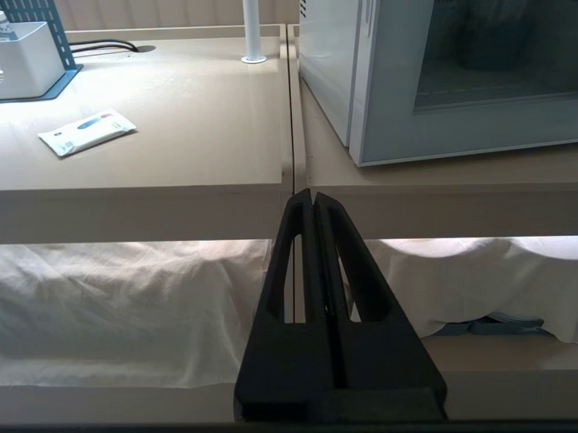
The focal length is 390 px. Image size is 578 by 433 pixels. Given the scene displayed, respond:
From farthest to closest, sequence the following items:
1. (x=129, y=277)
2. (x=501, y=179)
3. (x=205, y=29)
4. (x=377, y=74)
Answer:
(x=205, y=29)
(x=129, y=277)
(x=501, y=179)
(x=377, y=74)

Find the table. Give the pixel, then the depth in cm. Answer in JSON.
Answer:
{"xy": [93, 151], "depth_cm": 57.0}

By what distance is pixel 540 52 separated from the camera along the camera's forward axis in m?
0.611

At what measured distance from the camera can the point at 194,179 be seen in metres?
0.510

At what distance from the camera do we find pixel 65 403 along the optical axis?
0.862 metres

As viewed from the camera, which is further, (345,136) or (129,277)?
(129,277)

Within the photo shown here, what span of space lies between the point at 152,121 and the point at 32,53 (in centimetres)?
28.4

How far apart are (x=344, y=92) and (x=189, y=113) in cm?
28.1

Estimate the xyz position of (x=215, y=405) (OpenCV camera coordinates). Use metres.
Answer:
(-0.164, 0.423, 0.875)

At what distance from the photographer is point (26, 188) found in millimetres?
500

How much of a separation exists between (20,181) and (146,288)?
346 mm

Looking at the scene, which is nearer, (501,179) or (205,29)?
(501,179)

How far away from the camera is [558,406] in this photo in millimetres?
941

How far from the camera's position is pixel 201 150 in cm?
56.9

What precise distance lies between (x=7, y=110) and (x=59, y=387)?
566mm

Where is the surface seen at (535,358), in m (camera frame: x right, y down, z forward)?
(0.527, 0.305, 0.852)

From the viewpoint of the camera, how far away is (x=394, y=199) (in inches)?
20.41

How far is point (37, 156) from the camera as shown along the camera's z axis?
56.3 centimetres
